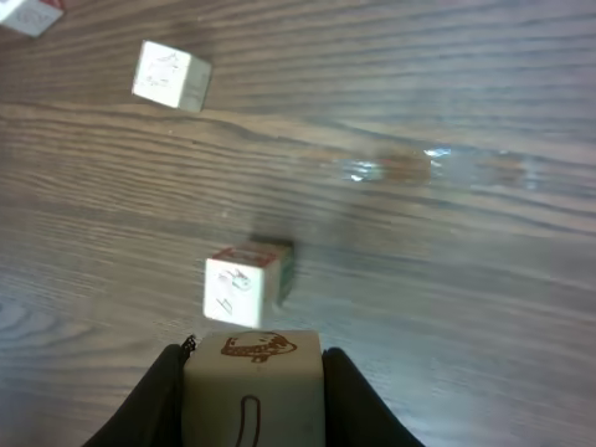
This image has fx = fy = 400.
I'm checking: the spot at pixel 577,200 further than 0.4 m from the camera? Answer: no
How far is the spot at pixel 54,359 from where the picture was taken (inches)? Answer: roughly 12.1 in
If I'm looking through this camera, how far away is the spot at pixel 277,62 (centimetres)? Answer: roughly 23.5 cm
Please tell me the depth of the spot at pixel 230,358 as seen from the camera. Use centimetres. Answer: roughly 8.2 cm
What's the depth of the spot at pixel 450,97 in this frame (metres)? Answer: roughly 0.217 m
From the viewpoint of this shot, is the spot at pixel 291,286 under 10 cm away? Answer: no
